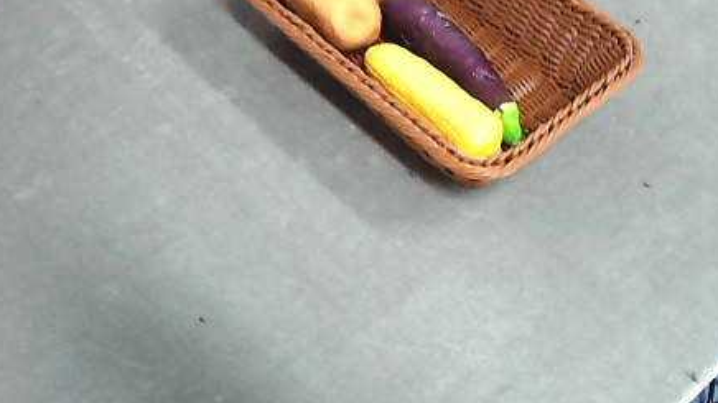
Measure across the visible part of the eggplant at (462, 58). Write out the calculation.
True size: about 3.1 cm
Edges: (447, 75), (475, 45)
Apparent size = sqrt((475 - 447)^2 + (75 - 45)^2) = 41 px
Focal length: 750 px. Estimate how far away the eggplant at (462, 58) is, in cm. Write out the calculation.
Distance from the camera = focal length * true size / apparent size = 750 * 3.1 / 41 = 56.7 cm
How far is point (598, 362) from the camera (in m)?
0.49
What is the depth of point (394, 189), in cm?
55.0
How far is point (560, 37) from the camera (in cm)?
58.5
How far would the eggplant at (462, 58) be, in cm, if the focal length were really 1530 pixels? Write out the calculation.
Distance from the camera = focal length * true size / apparent size = 1530 * 3.1 / 41 = 115.7 cm
